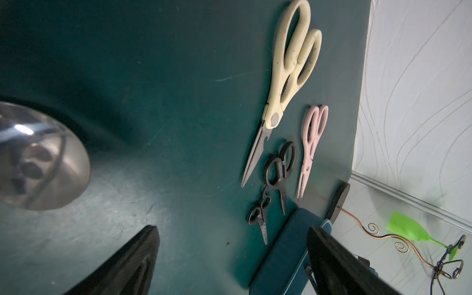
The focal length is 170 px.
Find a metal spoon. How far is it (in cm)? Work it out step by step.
Location: (45, 163)
Edge pixels: (45, 114), (45, 210)
Size in the image = 210 - 114 = 96 px
True size: about 4.3 cm
Distance = focal length * true size / size in the image = 170 * 4.3 / 96 = 7.6 cm
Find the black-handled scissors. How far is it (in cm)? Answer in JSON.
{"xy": [284, 168], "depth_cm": 25.2}
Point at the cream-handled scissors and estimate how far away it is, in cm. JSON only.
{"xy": [300, 55], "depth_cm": 18.5}
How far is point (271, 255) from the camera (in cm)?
35.1
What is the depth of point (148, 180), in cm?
12.5
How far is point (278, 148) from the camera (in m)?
0.24
